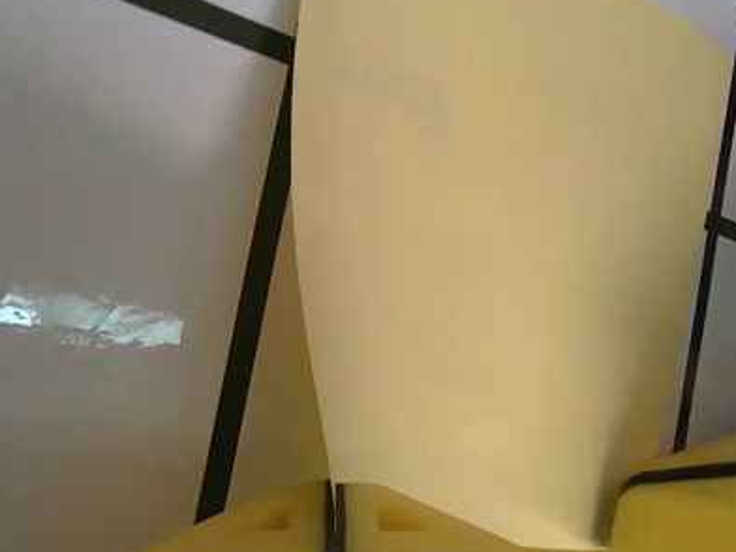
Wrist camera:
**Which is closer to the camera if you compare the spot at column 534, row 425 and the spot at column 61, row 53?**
The spot at column 61, row 53.

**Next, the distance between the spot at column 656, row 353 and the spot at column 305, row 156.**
0.085 m.

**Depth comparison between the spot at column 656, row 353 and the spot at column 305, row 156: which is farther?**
The spot at column 656, row 353.

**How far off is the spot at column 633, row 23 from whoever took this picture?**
0.137 m.

